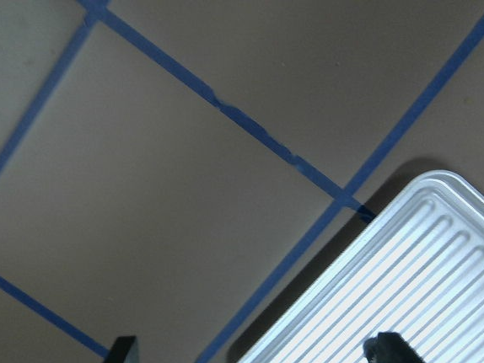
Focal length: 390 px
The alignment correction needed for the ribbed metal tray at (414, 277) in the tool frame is 5.6 in to the right and 0.9 in down.
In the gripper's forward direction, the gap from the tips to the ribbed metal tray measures 6.4 in.
